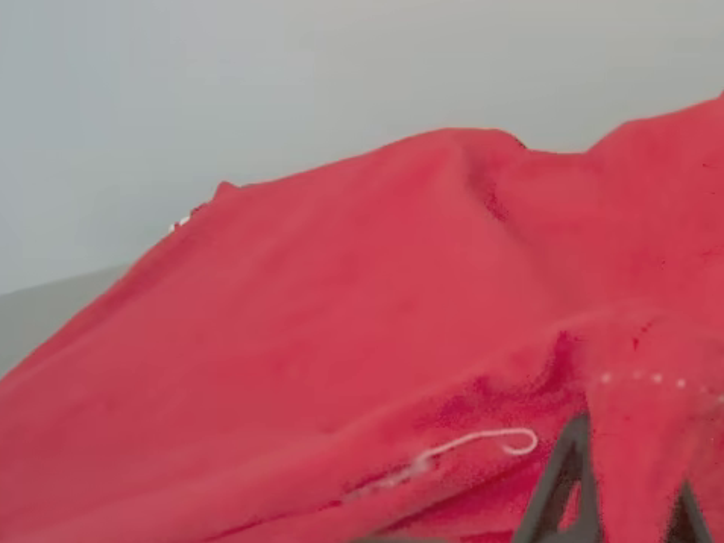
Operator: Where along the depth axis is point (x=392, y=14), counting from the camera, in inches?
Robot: 20.0 inches
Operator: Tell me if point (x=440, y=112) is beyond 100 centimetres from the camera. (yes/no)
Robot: no
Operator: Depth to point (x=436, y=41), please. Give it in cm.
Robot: 50.9 centimetres
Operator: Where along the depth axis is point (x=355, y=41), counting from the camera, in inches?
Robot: 21.1 inches
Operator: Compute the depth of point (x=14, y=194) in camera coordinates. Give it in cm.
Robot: 81.8 centimetres
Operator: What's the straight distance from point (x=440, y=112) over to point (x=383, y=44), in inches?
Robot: 2.4 inches
